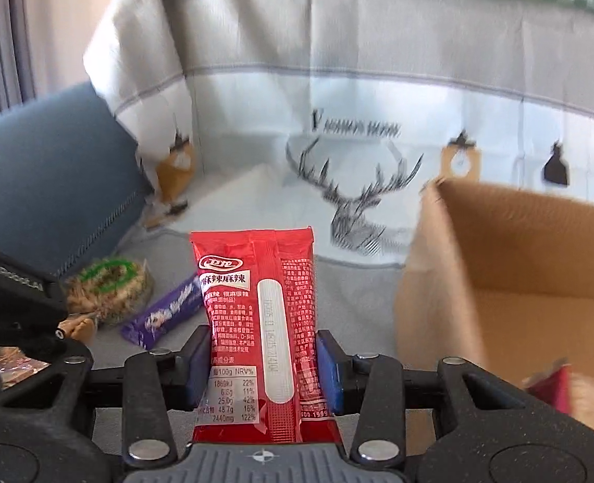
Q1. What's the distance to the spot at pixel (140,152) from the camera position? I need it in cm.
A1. The camera is 43.0 cm from the spot at pixel (140,152).

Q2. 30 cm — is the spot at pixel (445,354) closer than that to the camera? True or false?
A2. true

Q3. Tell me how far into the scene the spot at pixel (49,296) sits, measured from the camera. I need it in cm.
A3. I'd estimate 13.2 cm.

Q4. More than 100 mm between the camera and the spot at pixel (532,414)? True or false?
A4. false

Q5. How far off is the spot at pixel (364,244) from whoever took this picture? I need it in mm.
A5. That's 438 mm.

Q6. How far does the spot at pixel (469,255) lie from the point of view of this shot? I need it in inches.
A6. Around 12.7 in.

